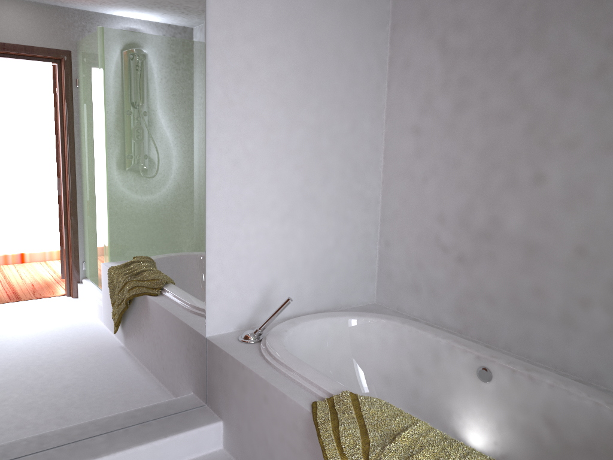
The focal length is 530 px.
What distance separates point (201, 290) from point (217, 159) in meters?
0.58

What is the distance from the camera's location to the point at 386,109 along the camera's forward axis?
2.84 metres

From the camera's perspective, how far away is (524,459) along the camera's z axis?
2053 mm

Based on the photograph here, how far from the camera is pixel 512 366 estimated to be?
2105 millimetres

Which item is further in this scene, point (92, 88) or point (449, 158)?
point (449, 158)

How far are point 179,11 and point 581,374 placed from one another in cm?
213

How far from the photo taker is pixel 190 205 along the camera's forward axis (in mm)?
2252

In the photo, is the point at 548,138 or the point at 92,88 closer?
the point at 92,88

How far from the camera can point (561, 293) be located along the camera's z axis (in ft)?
6.95

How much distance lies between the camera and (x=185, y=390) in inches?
93.1

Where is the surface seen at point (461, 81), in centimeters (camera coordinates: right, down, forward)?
(71, -68, 244)

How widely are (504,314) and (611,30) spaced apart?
119 centimetres

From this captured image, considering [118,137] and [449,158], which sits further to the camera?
[449,158]

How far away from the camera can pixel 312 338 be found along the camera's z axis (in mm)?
2566

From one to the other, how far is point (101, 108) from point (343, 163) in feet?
4.00

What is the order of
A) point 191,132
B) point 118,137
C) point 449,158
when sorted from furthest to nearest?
point 449,158 → point 191,132 → point 118,137

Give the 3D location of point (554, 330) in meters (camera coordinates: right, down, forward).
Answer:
(1.01, 0.41, 2.15)

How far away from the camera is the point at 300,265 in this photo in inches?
105

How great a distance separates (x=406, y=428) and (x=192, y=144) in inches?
54.4

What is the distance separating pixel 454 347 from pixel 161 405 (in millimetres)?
1305

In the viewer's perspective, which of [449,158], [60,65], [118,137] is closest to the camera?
[60,65]

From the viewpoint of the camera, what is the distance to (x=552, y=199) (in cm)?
212

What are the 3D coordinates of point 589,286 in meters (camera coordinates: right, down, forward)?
(1.08, 0.21, 2.03)
